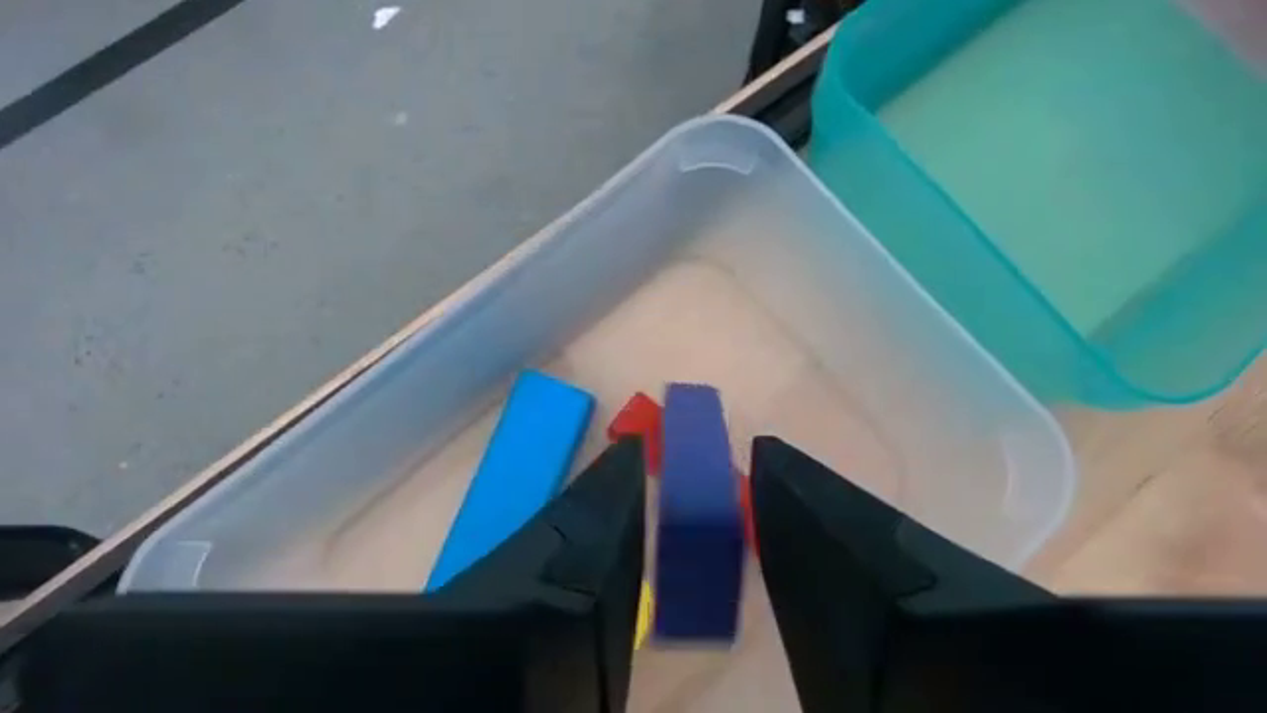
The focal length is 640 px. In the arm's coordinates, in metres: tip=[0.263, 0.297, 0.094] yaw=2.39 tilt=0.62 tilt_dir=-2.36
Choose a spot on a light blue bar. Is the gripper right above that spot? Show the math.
Light blue bar: pixel (511, 476)
Where the gripper would land: (698, 474)
Offset right in the image ~ -0.046 m
Offset up in the image ~ 0.008 m
Image right, in the arm's axes = (cos(yaw), sin(yaw)) = (cos(2.39), sin(2.39)) = (-0.731, 0.683)
Image up, in the arm's axes = (-sin(yaw), cos(yaw)) = (-0.683, -0.731)
Move = offset right * image right + offset up * image up = -0.046 * (-0.731, 0.683) + 0.008 * (-0.683, -0.731) = (0.028, -0.037) m
Target = tip + move = (0.263, 0.297) + (0.028, -0.037) = (0.291, 0.260) m
Distance to move = sqrt(0.028**2 + (-0.037)**2) = 0.046 m
Lined up (within 0.02 m)? 0.046 >= 0.02, so no
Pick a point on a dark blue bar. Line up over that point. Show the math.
Dark blue bar: pixel (691, 504)
Where the gripper would land: (698, 474)
Offset right in the image ~ -0.003 m
Offset up in the image ~ -0.007 m
Image right, in the arm's axes = (cos(yaw), sin(yaw)) = (cos(2.39), sin(2.39)) = (-0.731, 0.683)
Image up, in the arm's axes = (-sin(yaw), cos(yaw)) = (-0.683, -0.731)
Move = offset right * image right + offset up * image up = -0.003 * (-0.731, 0.683) + (-0.007) * (-0.683, -0.731) = (0.007, 0.003) m
Target = tip + move = (0.263, 0.297) + (0.007, 0.003) = (0.270, 0.300) m
Distance to move = sqrt(0.007**2 + 0.003**2) = 0.008 m
Lined up to begin with (within 0.02 m)? 0.008 < 0.02, so yes
